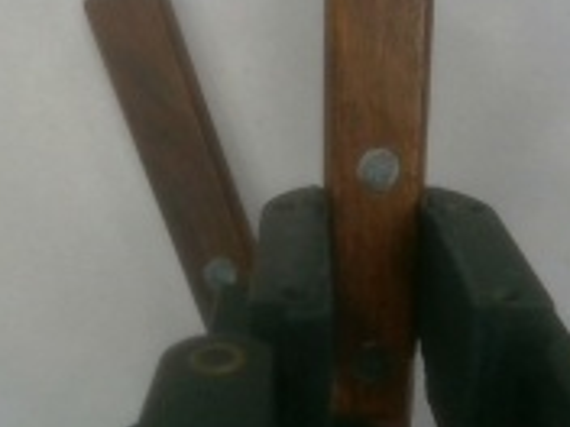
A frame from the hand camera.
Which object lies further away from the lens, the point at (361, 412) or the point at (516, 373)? the point at (361, 412)
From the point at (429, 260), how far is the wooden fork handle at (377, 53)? around 0.025 metres
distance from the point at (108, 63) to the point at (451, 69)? around 0.067 metres
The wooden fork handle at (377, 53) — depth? around 0.080 metres
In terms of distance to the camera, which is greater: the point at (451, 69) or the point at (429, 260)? the point at (451, 69)
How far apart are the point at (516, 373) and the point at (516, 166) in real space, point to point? around 0.075 metres
